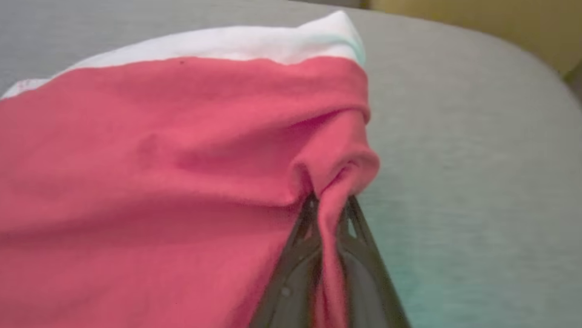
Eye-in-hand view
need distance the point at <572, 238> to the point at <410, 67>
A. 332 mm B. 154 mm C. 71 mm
B
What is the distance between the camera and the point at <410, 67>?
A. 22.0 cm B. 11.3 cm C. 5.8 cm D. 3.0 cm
A
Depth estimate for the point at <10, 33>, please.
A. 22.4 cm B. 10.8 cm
A
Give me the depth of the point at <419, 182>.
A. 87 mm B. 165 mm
B
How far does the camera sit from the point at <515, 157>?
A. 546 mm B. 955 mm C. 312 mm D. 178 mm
D
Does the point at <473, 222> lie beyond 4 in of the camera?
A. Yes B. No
A
